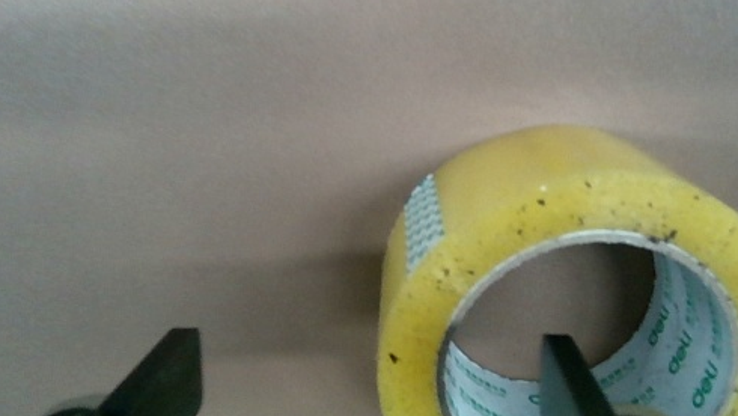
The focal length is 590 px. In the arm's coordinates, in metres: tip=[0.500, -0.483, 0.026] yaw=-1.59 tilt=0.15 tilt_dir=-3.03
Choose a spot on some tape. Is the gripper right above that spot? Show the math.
Tape: at (710, 360)
Where the gripper would land: (375, 314)
Error right in the image ≈ 0.093 m
Error up in the image ≈ 0.002 m
Image right, in the arm's axes = (cos(yaw), sin(yaw)) = (cos(-1.59), sin(-1.59)) = (-0.019, -1.000)
Image up, in the arm's axes = (-sin(yaw), cos(yaw)) = (1.000, -0.019)
Move = error right × image right + error up × image up = 0.093 × (-0.019, -1.000) + 0.002 × (1.000, -0.019) = (0.000, -0.093) m
New position = tip + move = (0.500, -0.483) + (0.000, -0.093) = (0.500, -0.576) m
Length of the move = √(0.000² + (-0.093)²) = 0.093 m
Lined up (within 0.02 m)? 0.093 ≥ 0.02, so no
